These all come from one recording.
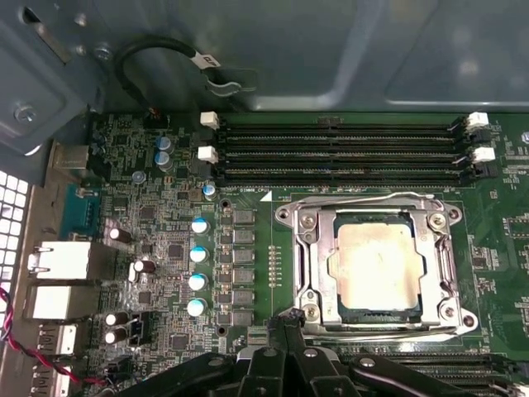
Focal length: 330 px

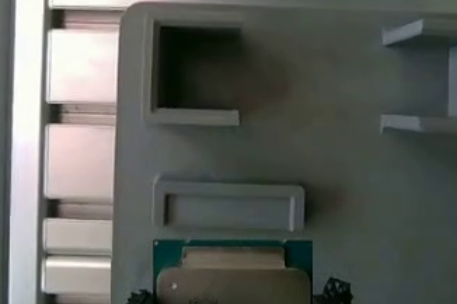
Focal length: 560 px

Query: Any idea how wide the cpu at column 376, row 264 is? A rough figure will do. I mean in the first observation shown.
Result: 2 inches
